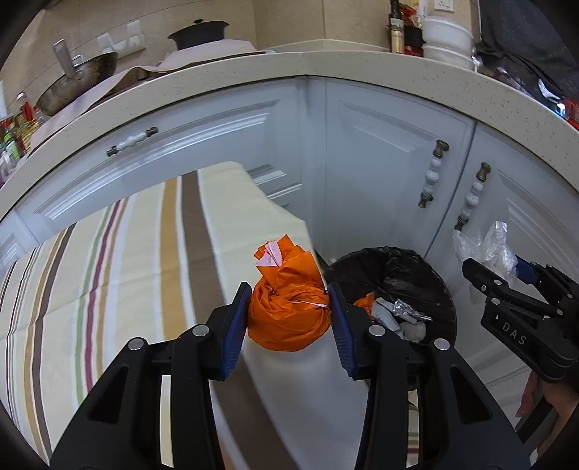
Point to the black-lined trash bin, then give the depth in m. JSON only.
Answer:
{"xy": [393, 289], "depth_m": 0.419}

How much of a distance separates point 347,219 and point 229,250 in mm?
429

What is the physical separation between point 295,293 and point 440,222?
337 millimetres

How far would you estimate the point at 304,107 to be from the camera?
19.63 inches

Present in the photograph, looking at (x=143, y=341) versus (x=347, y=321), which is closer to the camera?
(x=143, y=341)

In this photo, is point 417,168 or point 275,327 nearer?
point 275,327

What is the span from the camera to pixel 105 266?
0.20 m

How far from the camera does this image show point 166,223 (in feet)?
0.82

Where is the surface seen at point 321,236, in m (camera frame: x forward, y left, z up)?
(0.774, -0.108, -0.009)

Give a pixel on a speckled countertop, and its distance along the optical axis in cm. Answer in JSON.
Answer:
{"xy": [253, 72], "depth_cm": 36.7}

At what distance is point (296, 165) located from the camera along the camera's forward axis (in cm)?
60.6

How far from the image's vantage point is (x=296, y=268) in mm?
109

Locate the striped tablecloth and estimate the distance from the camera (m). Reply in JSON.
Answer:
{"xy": [119, 275], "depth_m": 0.195}

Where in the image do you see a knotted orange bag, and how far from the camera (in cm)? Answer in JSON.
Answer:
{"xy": [288, 311], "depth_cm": 9.5}

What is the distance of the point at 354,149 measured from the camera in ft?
1.46

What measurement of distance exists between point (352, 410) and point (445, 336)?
0.30m

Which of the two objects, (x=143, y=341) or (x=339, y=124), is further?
(x=339, y=124)

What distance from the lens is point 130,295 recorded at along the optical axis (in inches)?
6.91

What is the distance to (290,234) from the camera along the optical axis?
0.744 feet

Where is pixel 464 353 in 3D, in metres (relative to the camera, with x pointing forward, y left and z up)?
(0.325, -0.384, -0.264)

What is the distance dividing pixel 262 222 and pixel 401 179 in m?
0.28
